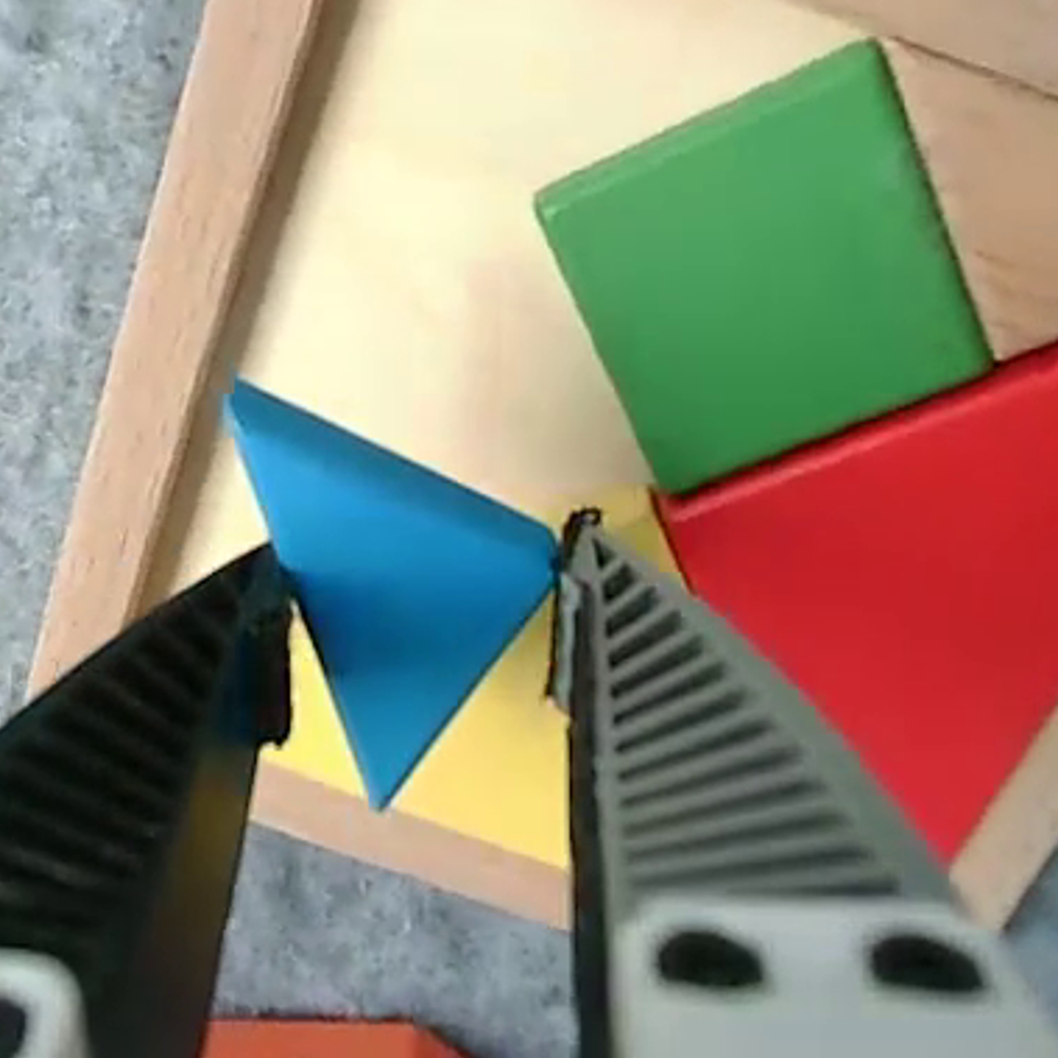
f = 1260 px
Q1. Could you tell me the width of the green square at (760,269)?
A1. Just about 3.5 cm.

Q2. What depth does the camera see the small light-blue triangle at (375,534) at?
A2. About 11.8 cm from the camera.

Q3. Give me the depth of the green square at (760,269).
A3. About 12.6 cm.

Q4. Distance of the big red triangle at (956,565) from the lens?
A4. About 13.5 cm from the camera.

